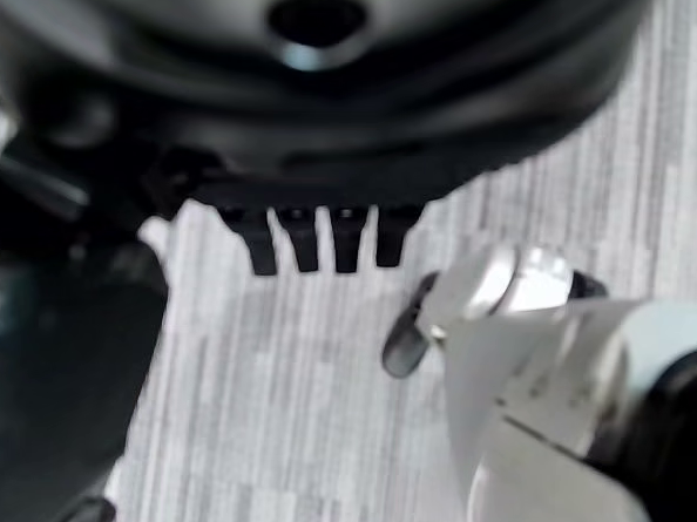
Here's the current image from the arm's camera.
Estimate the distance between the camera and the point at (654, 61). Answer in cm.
68.9
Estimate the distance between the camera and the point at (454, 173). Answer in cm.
6.8
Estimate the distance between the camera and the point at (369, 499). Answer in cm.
56.8
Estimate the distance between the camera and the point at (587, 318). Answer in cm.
11.2
